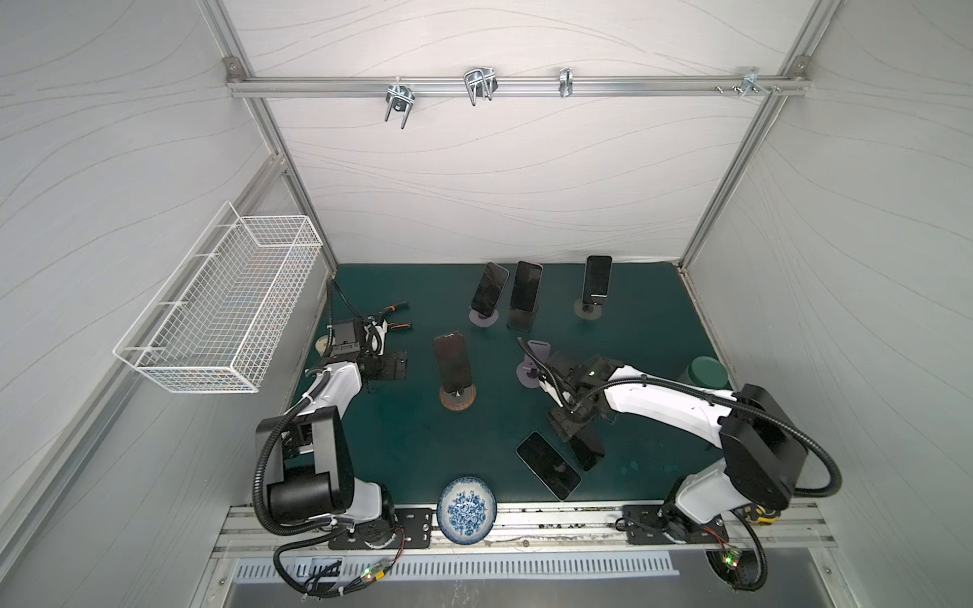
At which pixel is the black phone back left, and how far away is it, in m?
(493, 281), 1.011 m
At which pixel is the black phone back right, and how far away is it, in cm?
(596, 263), 103.4 cm
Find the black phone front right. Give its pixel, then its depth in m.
(533, 449), 0.849 m
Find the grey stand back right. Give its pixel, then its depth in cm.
(586, 311), 112.9 cm
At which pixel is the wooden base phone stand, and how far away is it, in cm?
(461, 400), 93.0 cm
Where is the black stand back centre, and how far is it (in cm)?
(518, 319), 110.6 cm
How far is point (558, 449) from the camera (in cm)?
85.1
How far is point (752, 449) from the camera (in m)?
0.43
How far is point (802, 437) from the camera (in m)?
0.41
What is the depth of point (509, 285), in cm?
101.0
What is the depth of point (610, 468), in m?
0.83
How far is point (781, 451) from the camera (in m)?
0.46
